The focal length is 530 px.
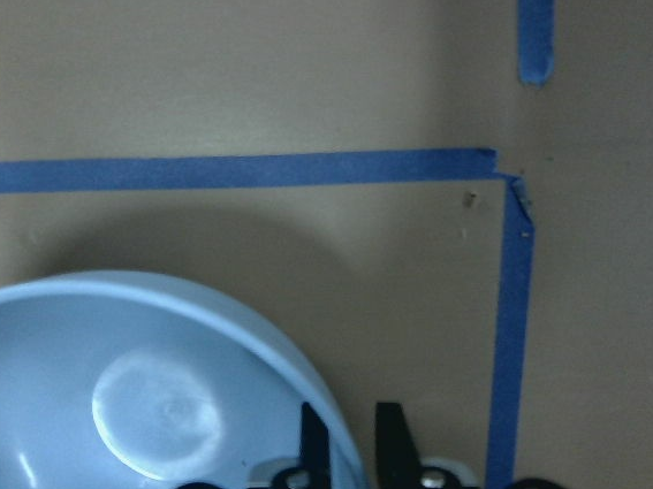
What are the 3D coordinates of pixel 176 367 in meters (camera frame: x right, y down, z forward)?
(-0.049, 0.040, 0.174)

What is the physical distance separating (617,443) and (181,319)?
0.16 m

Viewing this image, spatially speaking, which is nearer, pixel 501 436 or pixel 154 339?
pixel 154 339

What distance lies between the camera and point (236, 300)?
0.584 feet

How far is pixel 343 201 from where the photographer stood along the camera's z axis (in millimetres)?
169

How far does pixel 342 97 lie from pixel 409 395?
4.06 inches

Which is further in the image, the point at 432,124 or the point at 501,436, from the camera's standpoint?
the point at 501,436

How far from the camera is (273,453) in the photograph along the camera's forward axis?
0.18 metres

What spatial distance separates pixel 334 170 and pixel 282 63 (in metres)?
0.04

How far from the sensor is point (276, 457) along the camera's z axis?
0.584 feet

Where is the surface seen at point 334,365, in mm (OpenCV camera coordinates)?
(3, 42, 184)

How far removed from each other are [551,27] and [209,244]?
122mm

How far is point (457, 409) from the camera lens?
7.36 inches

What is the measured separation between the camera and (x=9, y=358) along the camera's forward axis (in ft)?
0.53

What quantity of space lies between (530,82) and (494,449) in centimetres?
12.5

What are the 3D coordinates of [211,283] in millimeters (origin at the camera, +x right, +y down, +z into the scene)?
(-38, 13, 177)

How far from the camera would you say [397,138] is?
0.534 feet

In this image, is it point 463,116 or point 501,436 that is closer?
point 463,116

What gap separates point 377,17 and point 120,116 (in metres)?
0.08

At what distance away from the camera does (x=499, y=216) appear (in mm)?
169

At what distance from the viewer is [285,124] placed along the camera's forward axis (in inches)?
6.40
